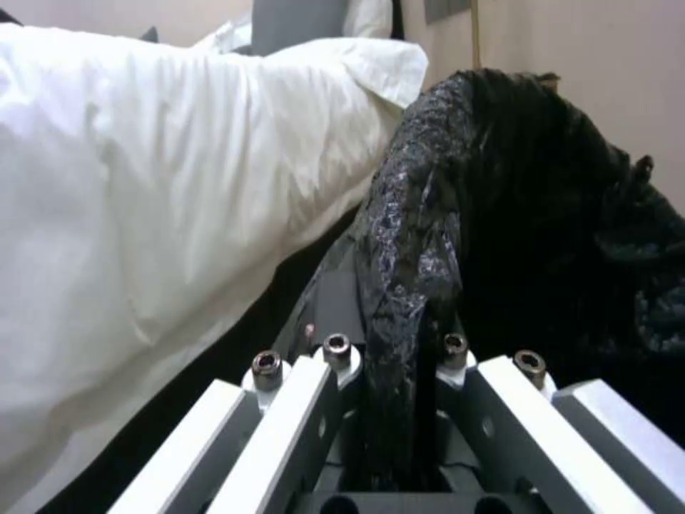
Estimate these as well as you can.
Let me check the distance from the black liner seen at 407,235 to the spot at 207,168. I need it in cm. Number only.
35.0
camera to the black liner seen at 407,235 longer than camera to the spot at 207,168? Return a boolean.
false
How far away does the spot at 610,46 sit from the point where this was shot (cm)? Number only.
109.8
